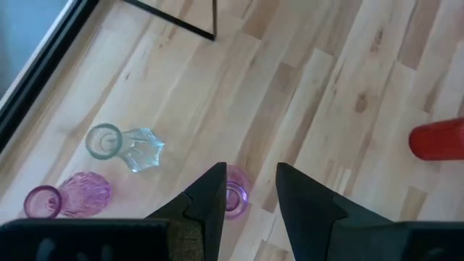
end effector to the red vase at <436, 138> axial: 21.7cm
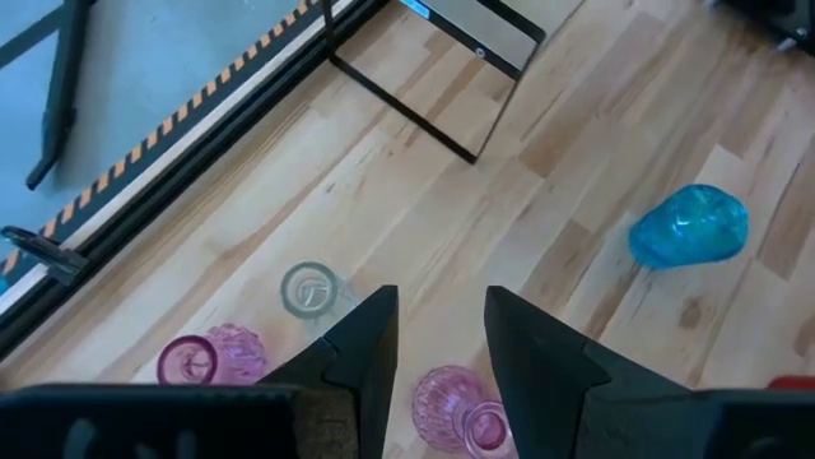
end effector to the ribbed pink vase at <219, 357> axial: 12.5cm
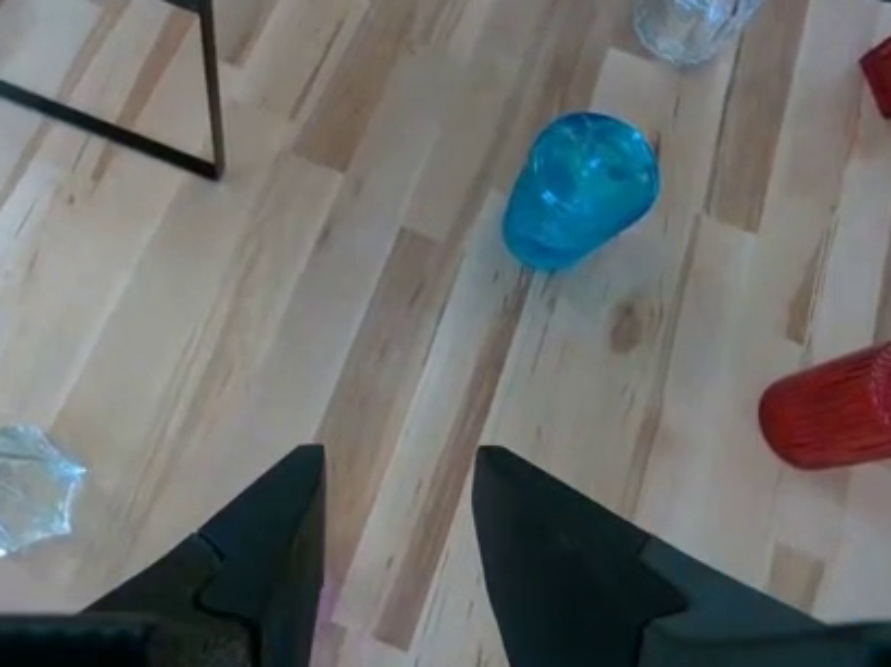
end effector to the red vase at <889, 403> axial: 21.8cm
